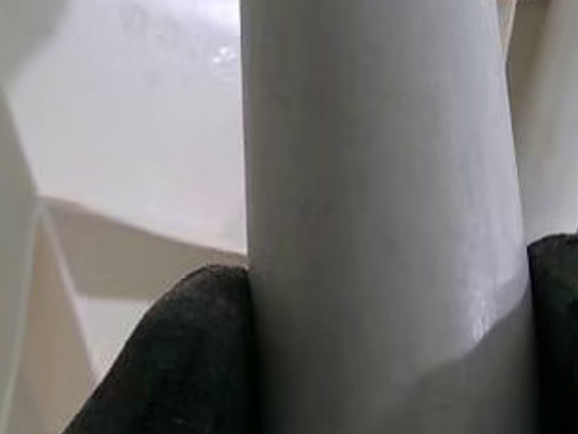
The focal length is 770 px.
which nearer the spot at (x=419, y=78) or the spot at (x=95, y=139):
The spot at (x=419, y=78)
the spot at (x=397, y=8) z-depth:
89 millimeters
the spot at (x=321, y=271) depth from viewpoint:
81 millimeters
